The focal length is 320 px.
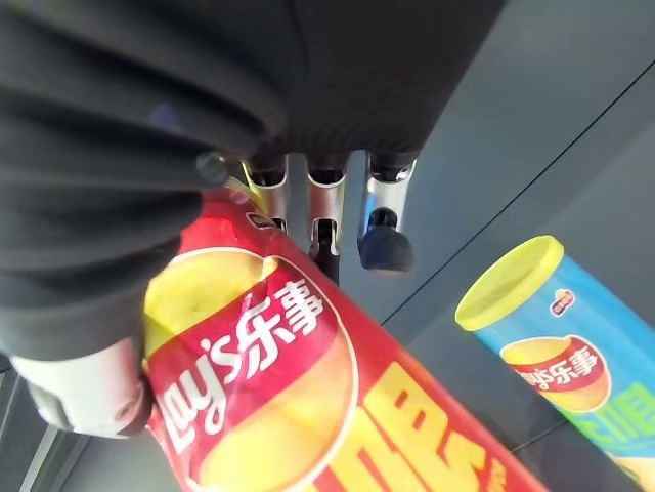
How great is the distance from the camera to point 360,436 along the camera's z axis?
0.241 feet

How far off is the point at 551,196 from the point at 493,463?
342mm

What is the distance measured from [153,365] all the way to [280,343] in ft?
0.11

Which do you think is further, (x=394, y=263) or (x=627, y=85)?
(x=627, y=85)

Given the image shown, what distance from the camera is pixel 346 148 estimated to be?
8.8 cm

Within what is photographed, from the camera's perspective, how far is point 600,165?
30.5 centimetres

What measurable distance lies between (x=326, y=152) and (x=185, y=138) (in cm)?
4.5

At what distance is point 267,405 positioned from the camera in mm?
76

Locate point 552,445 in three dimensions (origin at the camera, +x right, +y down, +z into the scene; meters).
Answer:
(0.269, 0.206, 0.362)

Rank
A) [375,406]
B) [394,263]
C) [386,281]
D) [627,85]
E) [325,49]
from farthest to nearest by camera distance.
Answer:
[386,281] → [627,85] → [394,263] → [375,406] → [325,49]

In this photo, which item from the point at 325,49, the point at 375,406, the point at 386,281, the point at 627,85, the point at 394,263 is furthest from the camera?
the point at 386,281

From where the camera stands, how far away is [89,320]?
0.06 m

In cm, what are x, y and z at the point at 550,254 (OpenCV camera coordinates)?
(12.4, -0.4, 16.9)

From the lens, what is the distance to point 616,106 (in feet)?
0.95

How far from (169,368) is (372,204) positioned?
94mm

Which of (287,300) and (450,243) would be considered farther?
(450,243)

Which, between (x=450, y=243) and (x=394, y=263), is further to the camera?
(x=450, y=243)

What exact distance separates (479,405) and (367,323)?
407 mm

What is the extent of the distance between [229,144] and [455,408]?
8.0 cm

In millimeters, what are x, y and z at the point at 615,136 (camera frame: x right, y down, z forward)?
(279, -115, 295)

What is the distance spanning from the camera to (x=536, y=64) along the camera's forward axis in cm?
31.0

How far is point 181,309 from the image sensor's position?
0.09m

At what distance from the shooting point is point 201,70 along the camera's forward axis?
4.6 centimetres
